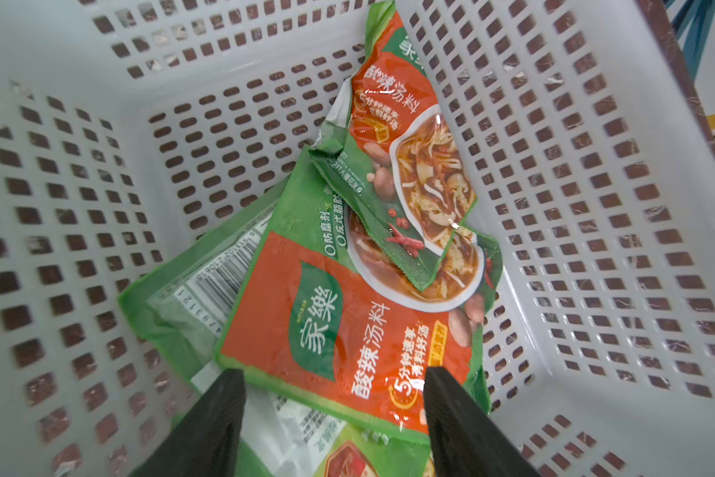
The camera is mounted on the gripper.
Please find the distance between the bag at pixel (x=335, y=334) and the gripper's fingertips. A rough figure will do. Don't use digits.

five centimetres

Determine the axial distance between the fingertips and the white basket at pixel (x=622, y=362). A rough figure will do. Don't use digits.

five centimetres

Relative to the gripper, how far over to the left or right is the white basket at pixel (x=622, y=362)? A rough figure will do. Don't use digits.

sixteen centimetres to the right

